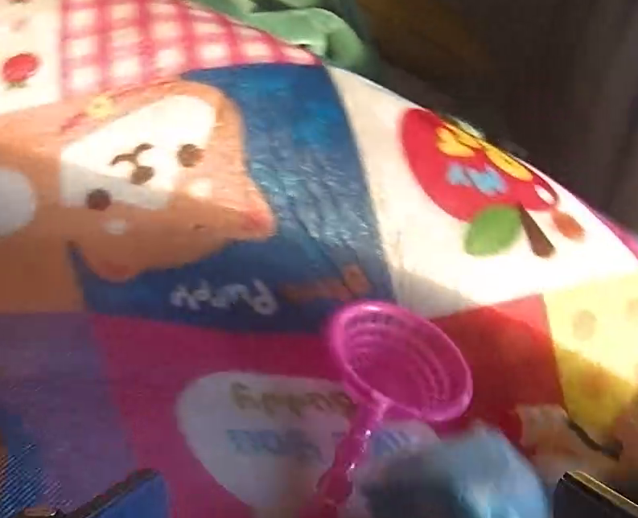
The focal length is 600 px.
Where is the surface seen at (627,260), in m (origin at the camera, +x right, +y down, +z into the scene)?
(0.226, -0.004, 0.403)

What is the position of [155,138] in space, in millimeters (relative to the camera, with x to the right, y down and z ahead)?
(-108, -81, 384)

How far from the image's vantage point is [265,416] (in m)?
0.26

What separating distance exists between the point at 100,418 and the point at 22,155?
0.23m

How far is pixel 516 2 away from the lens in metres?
1.01

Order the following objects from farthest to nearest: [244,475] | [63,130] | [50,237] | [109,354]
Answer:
[63,130] > [50,237] > [109,354] > [244,475]

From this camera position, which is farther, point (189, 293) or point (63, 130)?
point (63, 130)

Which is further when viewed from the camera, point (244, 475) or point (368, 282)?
point (368, 282)

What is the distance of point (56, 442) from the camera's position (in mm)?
186

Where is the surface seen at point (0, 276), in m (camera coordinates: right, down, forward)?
(-0.170, 0.005, 0.290)

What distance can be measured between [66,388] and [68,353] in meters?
0.03

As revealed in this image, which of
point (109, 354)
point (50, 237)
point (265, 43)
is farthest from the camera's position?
point (265, 43)

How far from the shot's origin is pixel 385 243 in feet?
1.25

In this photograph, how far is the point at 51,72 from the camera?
0.39 meters

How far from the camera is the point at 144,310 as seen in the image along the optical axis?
30.3 cm

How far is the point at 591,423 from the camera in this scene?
36.8 cm

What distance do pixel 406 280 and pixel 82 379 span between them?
21.6 cm

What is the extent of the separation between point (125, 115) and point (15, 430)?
0.26m

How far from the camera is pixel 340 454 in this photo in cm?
24.6

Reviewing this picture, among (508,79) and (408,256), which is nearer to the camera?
(408,256)

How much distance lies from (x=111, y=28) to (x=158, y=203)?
5.91 inches

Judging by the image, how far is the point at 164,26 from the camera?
41.5 centimetres

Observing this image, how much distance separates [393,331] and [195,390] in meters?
0.12
